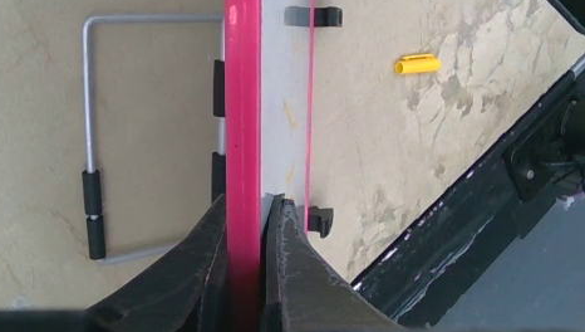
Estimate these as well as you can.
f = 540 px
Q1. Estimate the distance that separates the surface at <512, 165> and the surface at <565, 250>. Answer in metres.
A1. 0.176 m.

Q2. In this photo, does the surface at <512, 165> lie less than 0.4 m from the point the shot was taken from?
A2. No.

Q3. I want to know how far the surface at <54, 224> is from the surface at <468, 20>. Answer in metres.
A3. 0.370 m.

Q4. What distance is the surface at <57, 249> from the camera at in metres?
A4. 0.327 m.

